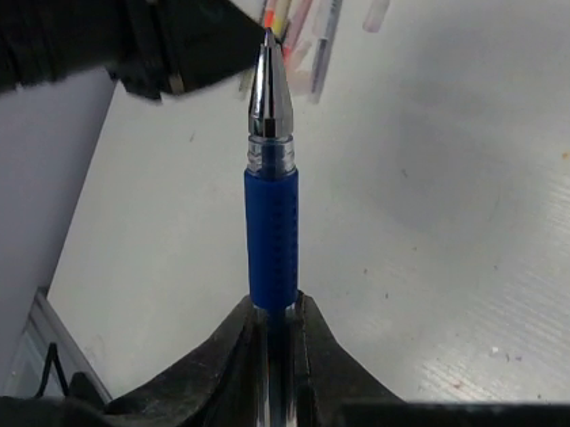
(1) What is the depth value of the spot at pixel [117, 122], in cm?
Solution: About 71.6 centimeters
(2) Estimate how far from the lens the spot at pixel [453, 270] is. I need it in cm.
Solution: About 33.9 centimeters
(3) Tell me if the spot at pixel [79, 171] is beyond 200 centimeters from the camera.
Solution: Nope
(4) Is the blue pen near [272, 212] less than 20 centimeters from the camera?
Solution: Yep
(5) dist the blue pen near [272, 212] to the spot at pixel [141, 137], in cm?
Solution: About 58.9 centimeters
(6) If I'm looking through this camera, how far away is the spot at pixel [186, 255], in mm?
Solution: About 550 millimeters
